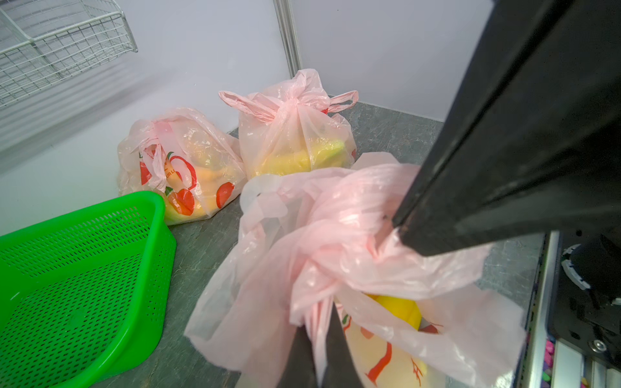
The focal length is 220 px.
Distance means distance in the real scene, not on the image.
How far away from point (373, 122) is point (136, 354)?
0.605 m

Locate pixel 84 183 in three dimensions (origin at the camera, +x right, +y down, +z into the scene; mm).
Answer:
(-489, -15, 464)

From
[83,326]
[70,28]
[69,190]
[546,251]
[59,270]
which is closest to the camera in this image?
[70,28]

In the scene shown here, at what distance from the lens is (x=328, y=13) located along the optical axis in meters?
0.600

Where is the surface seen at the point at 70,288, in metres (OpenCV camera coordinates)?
(-0.439, 0.165, 0.392)

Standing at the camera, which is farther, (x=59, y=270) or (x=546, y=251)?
(x=59, y=270)

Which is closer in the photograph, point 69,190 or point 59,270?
point 59,270

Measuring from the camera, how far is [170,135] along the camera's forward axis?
408 mm

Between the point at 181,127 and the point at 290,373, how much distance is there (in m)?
0.461

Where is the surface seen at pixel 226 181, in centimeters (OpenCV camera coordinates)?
(-17.0, -1.8, 42.8)

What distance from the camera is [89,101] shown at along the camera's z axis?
43.1 cm

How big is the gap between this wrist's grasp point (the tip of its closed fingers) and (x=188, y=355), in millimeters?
309

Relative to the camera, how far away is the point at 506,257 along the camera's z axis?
30.9 cm

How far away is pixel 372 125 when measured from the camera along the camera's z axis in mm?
559

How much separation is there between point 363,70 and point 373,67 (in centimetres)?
3.1

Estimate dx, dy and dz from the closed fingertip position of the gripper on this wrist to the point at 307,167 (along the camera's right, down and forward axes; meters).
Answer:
(-0.010, -0.087, 0.265)

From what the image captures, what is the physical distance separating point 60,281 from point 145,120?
0.325 meters

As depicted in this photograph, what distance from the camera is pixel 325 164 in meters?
0.368

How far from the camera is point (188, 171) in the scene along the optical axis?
0.387m

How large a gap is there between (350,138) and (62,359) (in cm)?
54.7

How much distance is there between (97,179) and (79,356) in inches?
12.84

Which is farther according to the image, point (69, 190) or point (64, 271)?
point (69, 190)

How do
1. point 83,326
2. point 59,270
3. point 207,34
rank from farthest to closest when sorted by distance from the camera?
point 207,34, point 59,270, point 83,326

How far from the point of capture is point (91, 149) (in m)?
0.455

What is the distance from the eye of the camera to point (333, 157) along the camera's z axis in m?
0.371

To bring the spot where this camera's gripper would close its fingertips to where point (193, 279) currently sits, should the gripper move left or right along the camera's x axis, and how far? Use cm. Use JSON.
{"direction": "left", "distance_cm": 20.1}

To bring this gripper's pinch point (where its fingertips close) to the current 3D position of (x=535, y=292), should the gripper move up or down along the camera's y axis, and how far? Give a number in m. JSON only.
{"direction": "down", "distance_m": 0.072}
